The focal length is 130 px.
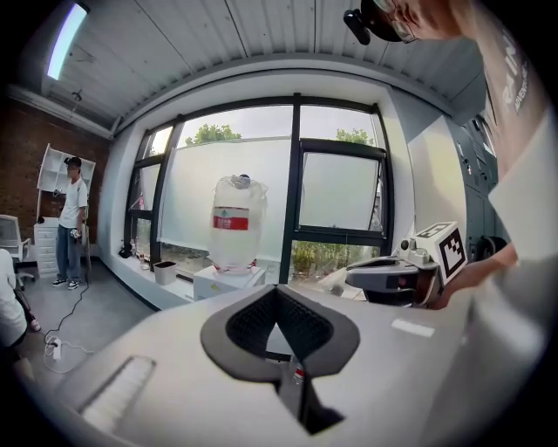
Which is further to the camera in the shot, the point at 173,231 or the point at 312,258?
the point at 173,231

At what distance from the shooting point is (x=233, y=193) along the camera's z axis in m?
0.57

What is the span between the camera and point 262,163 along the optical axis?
4.088ft

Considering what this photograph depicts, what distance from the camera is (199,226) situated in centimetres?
133.9

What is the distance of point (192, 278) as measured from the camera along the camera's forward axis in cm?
124.7

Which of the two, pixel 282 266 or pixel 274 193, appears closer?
pixel 282 266

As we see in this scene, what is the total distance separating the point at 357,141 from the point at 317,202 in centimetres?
82.4

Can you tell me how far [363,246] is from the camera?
1.15m

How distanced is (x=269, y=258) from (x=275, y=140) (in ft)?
3.90

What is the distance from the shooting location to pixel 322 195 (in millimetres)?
1218

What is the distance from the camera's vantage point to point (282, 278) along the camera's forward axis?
1.08m

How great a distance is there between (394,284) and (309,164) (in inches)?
50.34

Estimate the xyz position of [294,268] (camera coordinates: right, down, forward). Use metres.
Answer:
(0.151, 0.445, 1.225)

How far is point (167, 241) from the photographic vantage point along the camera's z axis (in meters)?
1.41

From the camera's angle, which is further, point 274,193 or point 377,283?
point 274,193

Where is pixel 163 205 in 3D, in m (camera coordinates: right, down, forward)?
(-1.538, -0.225, 1.424)

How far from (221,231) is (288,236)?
63.0 cm
